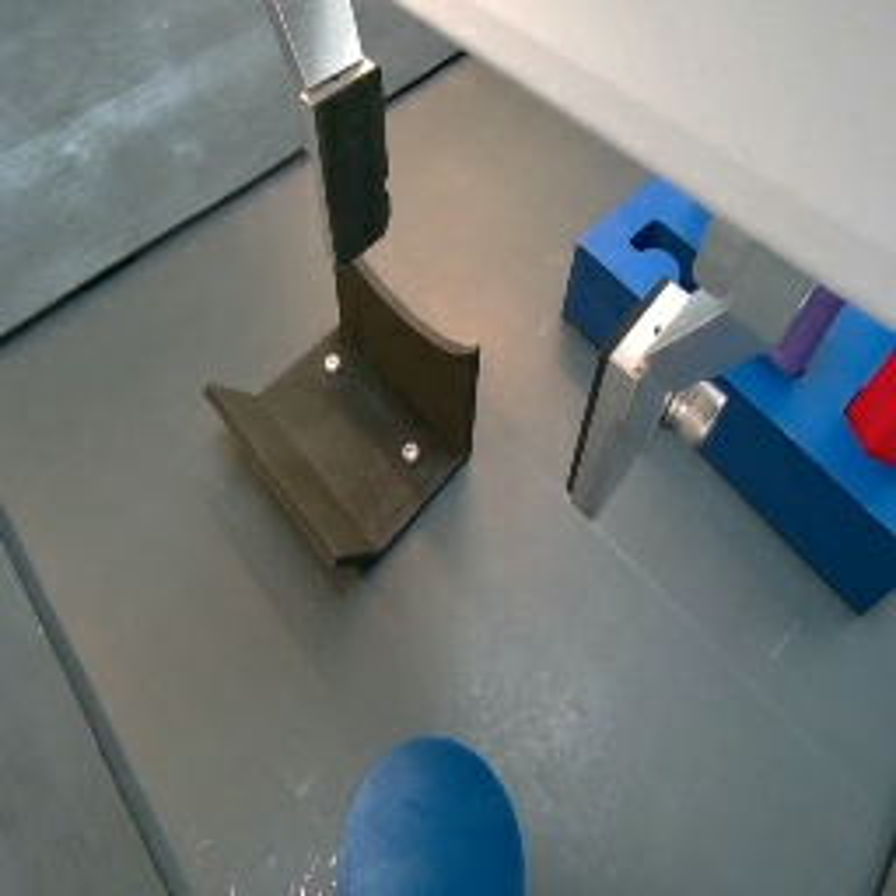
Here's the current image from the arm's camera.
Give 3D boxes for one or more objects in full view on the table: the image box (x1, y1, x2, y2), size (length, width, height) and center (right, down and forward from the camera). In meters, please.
1. black plastic bracket: [206, 262, 480, 567], [0.119, 0.106, 0.061], [-0.063, -0.016, 0.319] m

